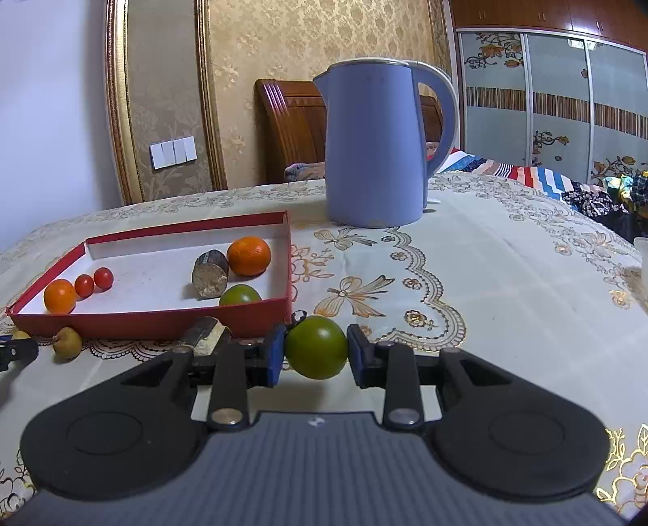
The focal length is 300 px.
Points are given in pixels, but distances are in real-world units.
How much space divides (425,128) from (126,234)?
228.8 cm

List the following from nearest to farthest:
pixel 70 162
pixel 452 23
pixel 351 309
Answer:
pixel 351 309 → pixel 70 162 → pixel 452 23

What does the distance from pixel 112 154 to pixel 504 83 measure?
12.062ft

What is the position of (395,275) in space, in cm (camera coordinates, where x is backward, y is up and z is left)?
(-28.7, -1.9, -7.7)

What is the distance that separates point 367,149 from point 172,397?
0.37 meters

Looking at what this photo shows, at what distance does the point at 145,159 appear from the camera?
91.0cm

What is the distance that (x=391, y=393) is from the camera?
0.07 meters

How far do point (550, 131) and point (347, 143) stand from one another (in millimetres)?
3414

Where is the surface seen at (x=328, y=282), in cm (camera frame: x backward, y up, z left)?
(-28.9, -2.5, -1.2)

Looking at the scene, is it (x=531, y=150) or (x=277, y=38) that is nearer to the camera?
(x=277, y=38)

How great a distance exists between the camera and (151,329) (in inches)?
8.31

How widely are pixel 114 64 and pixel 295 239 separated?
3.129 ft

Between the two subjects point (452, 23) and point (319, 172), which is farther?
point (452, 23)

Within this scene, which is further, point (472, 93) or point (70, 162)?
point (472, 93)

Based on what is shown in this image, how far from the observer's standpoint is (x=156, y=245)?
0.38 meters

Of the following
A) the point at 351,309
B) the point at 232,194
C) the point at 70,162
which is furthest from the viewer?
the point at 70,162

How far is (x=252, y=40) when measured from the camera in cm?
108.9

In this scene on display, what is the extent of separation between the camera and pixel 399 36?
1.81 metres

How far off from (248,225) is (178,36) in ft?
3.30

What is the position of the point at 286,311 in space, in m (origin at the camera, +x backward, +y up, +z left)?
(-0.215, -0.040, 0.021)

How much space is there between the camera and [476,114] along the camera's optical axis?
9.624 ft

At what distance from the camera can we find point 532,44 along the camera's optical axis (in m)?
2.02

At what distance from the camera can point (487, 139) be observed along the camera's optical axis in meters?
2.96
